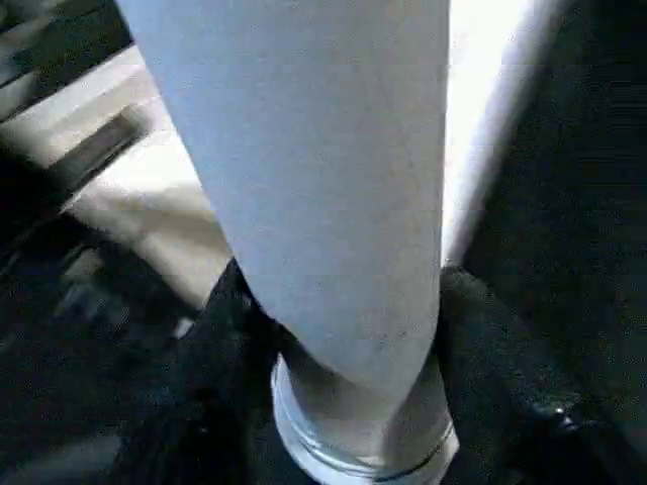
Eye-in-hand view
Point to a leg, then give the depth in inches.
(324, 182), 2.2 in
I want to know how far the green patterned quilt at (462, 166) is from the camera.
No green patterned quilt in view, so I can't say.
